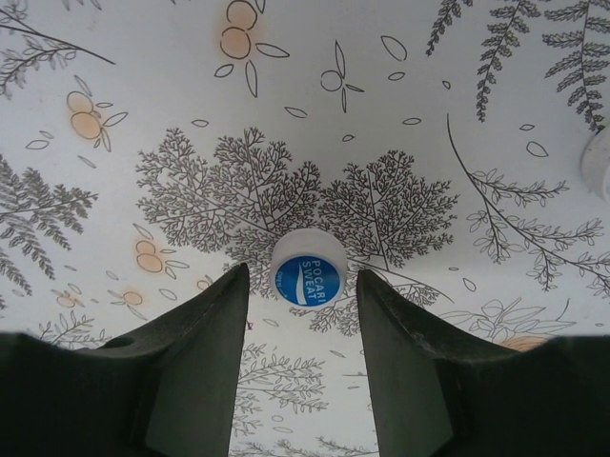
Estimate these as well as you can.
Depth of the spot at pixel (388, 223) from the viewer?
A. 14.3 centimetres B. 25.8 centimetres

A

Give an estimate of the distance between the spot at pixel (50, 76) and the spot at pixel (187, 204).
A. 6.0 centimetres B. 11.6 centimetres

A

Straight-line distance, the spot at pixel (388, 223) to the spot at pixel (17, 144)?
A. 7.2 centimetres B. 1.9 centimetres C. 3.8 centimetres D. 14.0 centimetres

D

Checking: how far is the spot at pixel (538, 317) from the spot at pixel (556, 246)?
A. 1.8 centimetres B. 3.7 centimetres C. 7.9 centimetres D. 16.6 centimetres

B

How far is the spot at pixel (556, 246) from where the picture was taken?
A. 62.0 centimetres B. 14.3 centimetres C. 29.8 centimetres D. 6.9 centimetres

B

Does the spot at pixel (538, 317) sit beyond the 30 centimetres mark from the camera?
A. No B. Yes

A

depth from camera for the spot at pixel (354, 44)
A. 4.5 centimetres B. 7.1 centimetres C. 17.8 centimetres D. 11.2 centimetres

D

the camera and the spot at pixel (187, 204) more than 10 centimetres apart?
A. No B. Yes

B

